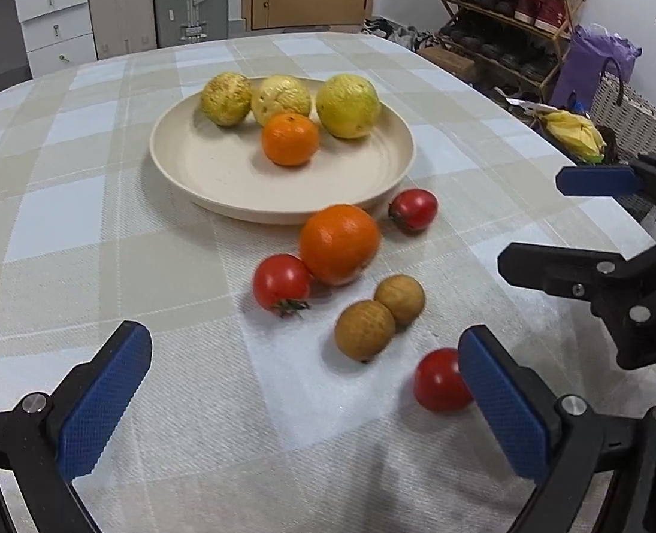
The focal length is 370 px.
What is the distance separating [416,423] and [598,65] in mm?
1611

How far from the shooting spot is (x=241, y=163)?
1.054 ft

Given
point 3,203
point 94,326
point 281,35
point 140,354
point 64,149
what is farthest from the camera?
point 281,35

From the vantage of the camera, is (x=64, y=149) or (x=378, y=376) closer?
(x=378, y=376)

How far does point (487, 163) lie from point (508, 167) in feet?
0.092

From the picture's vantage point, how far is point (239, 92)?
32.7cm

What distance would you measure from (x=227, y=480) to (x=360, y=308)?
0.385 feet

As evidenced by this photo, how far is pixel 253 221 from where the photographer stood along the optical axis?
259mm

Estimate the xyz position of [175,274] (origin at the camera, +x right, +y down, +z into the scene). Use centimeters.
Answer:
(-10.5, 0.7, 23.9)

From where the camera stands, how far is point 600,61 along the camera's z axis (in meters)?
1.015

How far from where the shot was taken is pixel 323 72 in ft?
1.580

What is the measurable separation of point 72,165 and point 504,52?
2.161 m

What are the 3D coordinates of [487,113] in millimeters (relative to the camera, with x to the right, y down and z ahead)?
(230, -208, 453)

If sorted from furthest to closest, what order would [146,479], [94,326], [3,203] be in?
[3,203] → [94,326] → [146,479]

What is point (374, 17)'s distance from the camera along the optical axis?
304.2 centimetres

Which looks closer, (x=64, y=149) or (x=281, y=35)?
(x=64, y=149)

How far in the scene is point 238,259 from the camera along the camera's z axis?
0.254 meters

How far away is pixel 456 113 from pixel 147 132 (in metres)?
0.387

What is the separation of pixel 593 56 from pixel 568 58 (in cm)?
20.1

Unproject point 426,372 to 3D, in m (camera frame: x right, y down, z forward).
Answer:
(0.052, 0.056, 0.183)

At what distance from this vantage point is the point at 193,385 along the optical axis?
0.626 feet

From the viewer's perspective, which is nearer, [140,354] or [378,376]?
[140,354]

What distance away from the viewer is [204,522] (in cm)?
14.2
